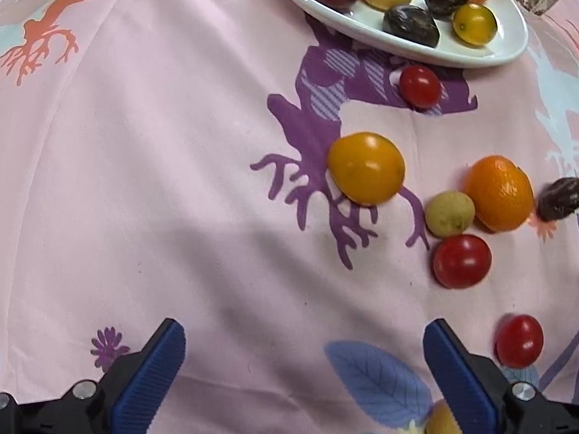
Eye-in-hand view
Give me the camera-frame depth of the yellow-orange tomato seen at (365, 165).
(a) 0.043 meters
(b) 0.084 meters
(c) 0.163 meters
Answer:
(c)
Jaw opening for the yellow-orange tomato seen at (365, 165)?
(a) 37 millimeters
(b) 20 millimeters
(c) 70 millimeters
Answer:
(a)
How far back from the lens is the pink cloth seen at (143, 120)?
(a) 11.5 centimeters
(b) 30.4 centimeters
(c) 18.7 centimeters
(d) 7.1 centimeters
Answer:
(c)
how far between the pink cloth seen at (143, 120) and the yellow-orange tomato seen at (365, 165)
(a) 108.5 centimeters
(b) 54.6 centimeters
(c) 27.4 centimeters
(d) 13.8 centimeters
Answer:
(d)
